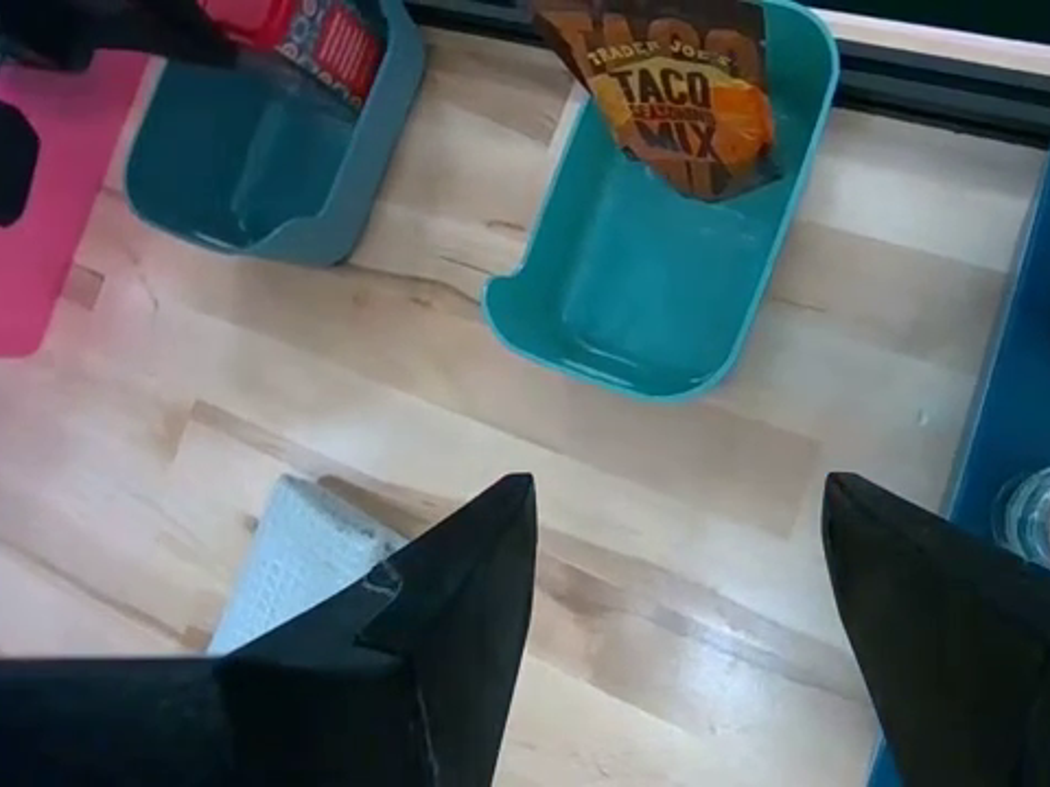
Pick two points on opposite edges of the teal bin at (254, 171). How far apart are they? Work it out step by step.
Real size ~ 11.3 cm
Edges: (162, 70), (389, 157)
Apparent size = sqrt((389 - 162)**2 + (157 - 70)**2) = 243 px
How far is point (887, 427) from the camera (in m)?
0.29
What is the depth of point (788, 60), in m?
0.28
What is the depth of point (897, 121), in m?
0.30
